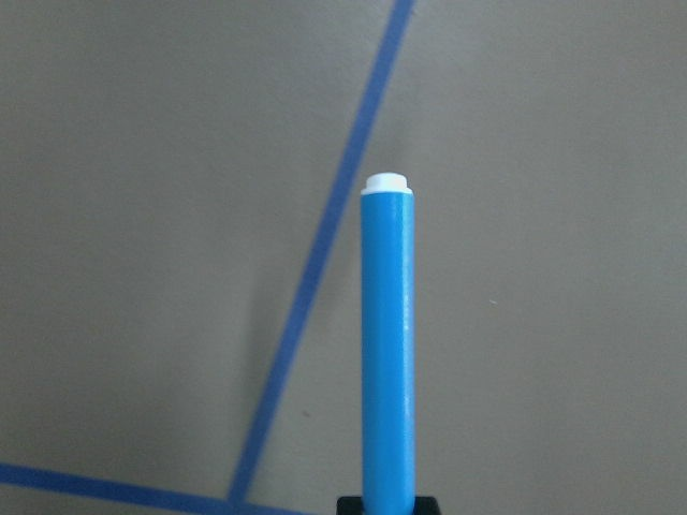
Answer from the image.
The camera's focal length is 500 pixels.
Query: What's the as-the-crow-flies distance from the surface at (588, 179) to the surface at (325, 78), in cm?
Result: I'd say 15.3 cm.
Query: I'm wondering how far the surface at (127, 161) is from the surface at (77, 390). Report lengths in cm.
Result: Roughly 11.2 cm.
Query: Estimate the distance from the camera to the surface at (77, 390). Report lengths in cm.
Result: Maybe 23.6 cm.
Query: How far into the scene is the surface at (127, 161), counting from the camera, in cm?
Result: Approximately 23.7 cm.
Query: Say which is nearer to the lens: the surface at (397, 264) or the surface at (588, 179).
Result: That's the surface at (397, 264).
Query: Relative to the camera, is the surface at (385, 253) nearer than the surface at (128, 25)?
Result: yep
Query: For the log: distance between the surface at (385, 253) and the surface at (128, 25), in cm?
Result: They're about 19.0 cm apart.
